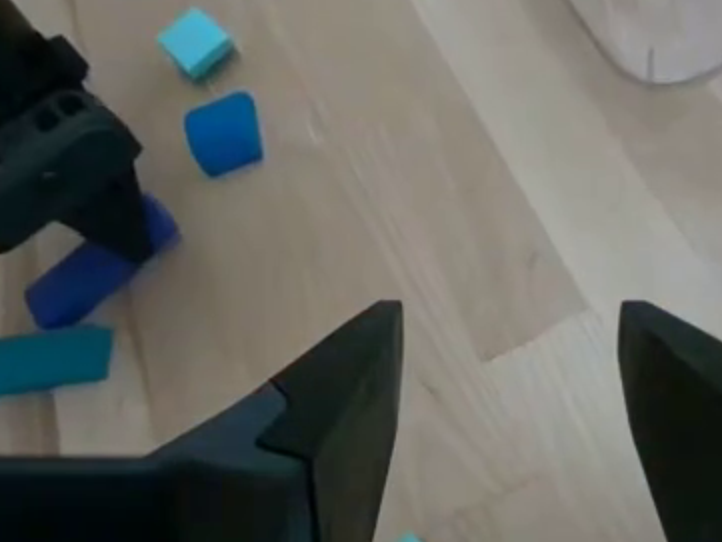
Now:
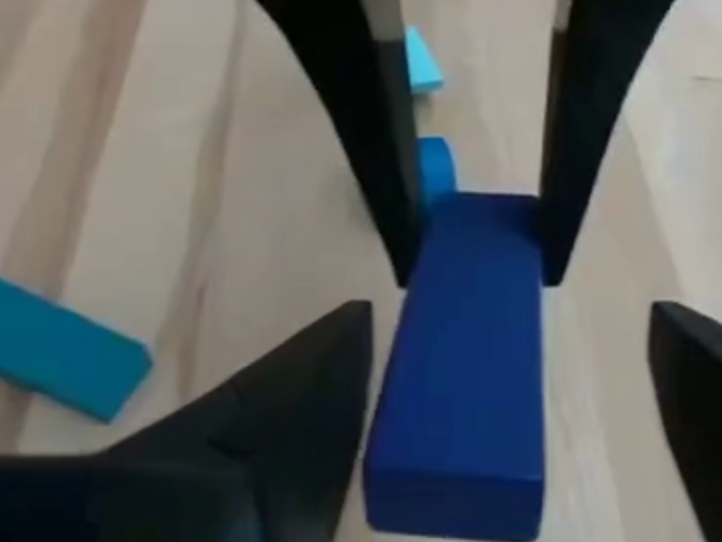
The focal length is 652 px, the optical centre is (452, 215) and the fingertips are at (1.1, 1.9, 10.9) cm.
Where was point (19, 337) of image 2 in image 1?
[24, 366]
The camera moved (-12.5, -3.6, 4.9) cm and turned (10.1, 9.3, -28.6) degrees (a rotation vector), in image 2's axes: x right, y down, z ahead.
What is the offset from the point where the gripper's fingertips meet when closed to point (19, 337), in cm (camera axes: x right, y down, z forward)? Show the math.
In image 1: (24, 366)
Lens distortion: small
Without the rotation = (24, 366) rotated by (-10.1, -9.3, 28.6) degrees = (-216, 221)
Disparity in x = -216 − 19 = -235 px
Pixels from centre = -216 − 452 = -668 px
Depth = (focal length × move right − pixels from centre × move ahead) ÷ disparity = (652 × (-12.5) − (-668) × 4.9) ÷ (-235) = (-8150 − (-3273.2)) ÷ (-235) = -4876.8 ÷ (-235) = 20.8 cm
Right of the camera ≈ -14.0 cm
Down from the camera ≈ 3.9 cm
Offset = (right, down, depth) − fingertips = (-14.0, 3.9, 20.8) − (1.1, 1.9, 10.9) = (-15.1, 2.0, 9.9) cm
Between the fingers? no
